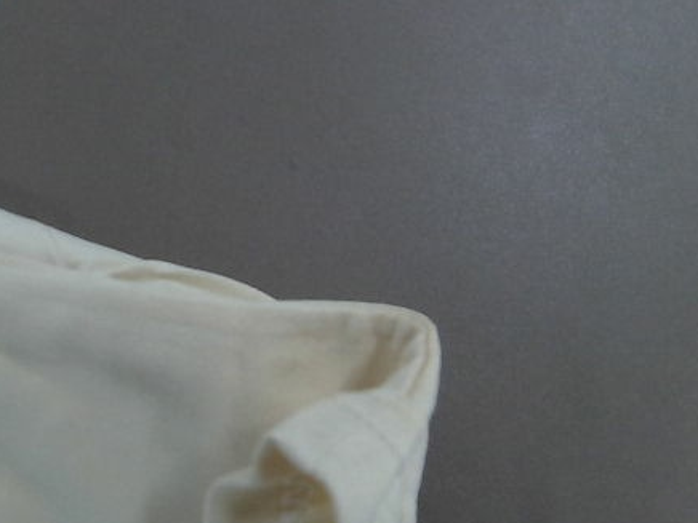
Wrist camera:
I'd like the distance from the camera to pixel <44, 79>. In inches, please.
Estimated at 7.0 in.

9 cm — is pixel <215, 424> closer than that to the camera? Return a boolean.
false

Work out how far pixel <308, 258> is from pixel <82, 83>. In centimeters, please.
Somewhere around 7.1 cm.

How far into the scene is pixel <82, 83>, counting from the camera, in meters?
It's 0.180 m away.

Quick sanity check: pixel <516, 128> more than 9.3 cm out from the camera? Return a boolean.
true

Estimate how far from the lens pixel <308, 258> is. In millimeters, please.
Pixel <308, 258> sits about 181 mm away.

